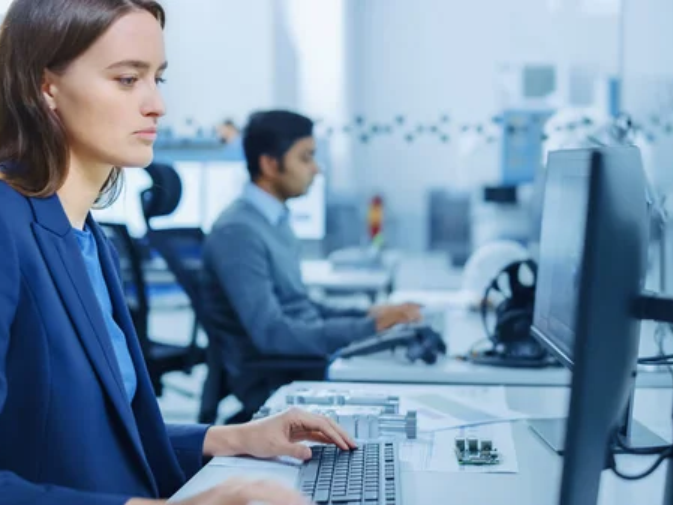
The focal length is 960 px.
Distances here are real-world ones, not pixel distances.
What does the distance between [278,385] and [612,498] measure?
1.73m

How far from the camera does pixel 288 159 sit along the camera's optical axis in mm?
3044

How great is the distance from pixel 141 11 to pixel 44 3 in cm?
13

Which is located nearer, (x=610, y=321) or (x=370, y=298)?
(x=610, y=321)

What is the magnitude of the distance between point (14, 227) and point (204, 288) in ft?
5.76

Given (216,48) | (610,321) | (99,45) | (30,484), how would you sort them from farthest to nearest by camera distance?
(216,48), (99,45), (30,484), (610,321)

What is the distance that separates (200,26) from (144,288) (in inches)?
90.6

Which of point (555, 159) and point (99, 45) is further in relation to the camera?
point (555, 159)

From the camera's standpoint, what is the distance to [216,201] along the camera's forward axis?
4.69m

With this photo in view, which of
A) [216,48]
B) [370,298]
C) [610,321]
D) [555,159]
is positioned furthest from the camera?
[216,48]

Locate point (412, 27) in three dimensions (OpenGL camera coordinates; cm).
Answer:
(49, 144, -616)

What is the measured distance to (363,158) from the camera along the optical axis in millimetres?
5929

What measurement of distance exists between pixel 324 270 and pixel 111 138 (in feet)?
10.4

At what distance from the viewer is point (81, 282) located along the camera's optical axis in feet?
3.94

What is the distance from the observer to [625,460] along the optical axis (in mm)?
1332

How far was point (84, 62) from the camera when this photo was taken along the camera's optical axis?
1.22 metres

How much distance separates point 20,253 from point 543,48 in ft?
17.5

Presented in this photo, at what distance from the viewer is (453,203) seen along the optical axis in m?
5.42

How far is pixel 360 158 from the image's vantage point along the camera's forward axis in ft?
19.4

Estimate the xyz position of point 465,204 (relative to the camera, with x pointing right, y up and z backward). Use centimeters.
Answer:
(73, 27, -541)

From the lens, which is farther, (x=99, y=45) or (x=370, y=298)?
(x=370, y=298)

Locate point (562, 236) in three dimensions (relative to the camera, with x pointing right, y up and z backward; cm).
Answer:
(34, 2, -144)

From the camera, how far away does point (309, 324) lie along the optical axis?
2.76m
